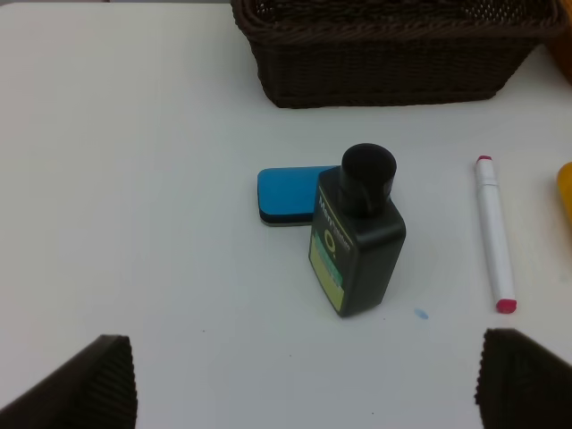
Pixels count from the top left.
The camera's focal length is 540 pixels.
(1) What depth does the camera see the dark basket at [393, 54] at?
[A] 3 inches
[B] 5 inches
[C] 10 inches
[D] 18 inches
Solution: D
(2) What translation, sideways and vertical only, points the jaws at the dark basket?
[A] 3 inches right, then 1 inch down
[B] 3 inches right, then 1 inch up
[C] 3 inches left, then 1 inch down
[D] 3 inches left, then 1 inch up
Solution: B
